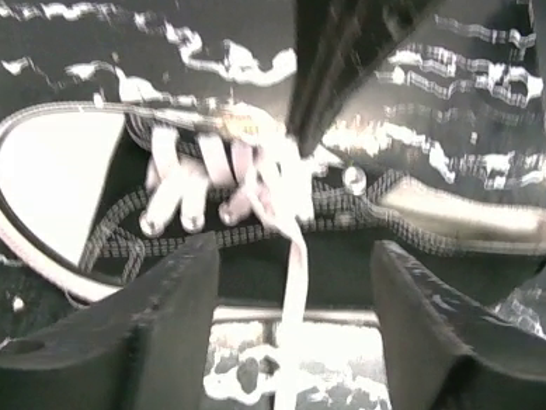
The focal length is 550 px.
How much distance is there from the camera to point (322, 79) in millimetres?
174

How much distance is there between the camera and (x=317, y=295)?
0.248m

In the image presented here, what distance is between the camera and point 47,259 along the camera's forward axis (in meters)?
0.234

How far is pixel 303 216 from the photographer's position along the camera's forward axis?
0.224 meters

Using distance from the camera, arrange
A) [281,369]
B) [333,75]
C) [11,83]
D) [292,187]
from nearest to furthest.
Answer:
[333,75], [292,187], [281,369], [11,83]

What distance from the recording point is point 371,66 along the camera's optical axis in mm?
161

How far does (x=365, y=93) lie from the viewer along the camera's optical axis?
322mm

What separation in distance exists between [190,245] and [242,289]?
111 millimetres

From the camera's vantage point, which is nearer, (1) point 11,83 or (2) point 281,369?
(2) point 281,369

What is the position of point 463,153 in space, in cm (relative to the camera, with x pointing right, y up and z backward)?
(11.5, 3.1, -32.2)

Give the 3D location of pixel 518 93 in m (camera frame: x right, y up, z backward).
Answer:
(0.160, 0.073, -0.343)

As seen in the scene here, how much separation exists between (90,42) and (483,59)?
0.794ft

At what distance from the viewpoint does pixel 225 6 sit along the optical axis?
12.75 inches

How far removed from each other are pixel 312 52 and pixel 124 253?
4.75 inches

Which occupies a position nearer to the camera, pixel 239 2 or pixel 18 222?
pixel 18 222

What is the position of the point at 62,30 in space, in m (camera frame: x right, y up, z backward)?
(-0.115, 0.096, -0.300)

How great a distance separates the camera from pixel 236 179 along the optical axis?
228 mm

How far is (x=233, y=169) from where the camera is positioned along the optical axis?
228 millimetres

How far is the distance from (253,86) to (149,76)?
0.188ft

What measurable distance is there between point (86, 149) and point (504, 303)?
0.752 ft

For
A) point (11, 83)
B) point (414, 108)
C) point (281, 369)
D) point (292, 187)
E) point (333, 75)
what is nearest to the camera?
point (333, 75)

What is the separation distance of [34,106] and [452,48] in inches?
9.90

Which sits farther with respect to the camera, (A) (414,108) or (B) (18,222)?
(A) (414,108)
